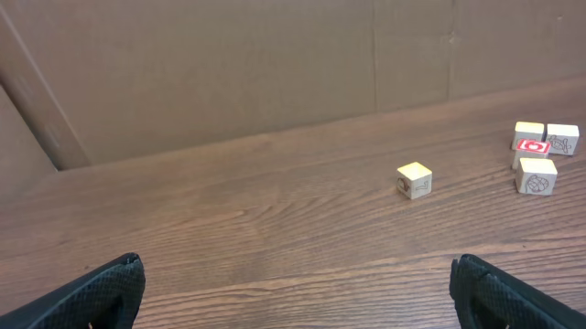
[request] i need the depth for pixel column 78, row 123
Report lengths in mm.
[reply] 638 mm.
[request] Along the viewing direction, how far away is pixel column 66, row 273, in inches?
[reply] 14.2 in.
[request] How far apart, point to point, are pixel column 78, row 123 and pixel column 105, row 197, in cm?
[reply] 24.0 cm.
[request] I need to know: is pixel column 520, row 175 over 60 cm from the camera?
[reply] Nope.
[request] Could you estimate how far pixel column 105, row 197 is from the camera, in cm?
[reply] 51.1 cm.
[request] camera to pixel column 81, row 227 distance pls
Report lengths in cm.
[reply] 44.4 cm.
